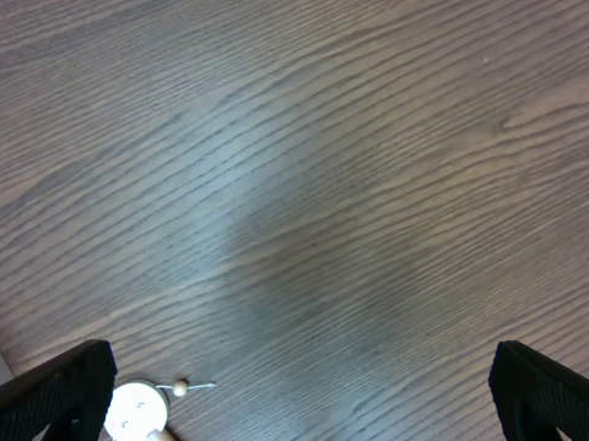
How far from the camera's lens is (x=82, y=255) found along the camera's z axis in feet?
1.032

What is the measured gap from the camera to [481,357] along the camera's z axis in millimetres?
351

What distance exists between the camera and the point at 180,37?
31.4 centimetres

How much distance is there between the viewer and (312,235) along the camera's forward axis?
1.087 ft

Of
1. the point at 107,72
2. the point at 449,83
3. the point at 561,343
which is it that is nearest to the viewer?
the point at 107,72

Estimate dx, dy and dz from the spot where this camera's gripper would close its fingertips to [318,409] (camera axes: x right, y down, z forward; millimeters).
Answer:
(20, 127, 244)

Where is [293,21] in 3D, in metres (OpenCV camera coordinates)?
(0.000, -0.162, 0.322)

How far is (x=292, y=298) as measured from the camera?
33.2cm

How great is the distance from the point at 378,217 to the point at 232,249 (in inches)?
4.91

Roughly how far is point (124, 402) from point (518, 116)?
0.407m

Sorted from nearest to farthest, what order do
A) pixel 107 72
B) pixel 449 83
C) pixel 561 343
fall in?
pixel 107 72
pixel 449 83
pixel 561 343

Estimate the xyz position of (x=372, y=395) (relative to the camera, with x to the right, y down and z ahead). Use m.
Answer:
(0.067, 0.151, 0.343)

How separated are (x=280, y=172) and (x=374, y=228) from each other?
9.2cm

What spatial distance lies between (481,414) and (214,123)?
1.132 feet

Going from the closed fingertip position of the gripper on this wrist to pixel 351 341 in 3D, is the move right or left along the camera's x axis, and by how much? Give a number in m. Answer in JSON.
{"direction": "right", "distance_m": 0.049}

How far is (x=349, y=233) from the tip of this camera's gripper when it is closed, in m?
0.245

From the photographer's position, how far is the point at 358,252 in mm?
336

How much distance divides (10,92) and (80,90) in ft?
0.170

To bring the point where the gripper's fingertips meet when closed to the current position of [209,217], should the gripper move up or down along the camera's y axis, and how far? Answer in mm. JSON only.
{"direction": "up", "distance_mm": 37}

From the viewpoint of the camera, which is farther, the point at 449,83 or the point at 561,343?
the point at 561,343

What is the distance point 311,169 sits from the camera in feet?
1.079

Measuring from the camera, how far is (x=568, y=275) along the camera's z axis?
35.6cm

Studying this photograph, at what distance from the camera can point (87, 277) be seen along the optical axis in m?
0.316

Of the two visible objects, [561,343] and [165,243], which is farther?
[561,343]

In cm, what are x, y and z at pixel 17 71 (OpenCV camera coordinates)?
(-21.3, -11.5, 30.4)

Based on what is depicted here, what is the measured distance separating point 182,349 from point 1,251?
0.160 metres
